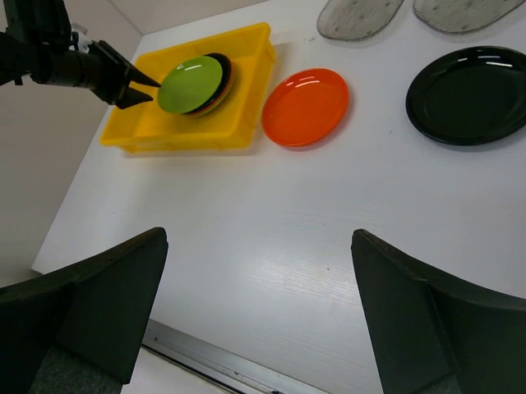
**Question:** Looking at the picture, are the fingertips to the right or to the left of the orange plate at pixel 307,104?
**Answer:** left

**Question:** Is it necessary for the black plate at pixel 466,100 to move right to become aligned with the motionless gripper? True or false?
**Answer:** false

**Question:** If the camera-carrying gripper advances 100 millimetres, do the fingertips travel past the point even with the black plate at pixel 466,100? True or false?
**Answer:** false

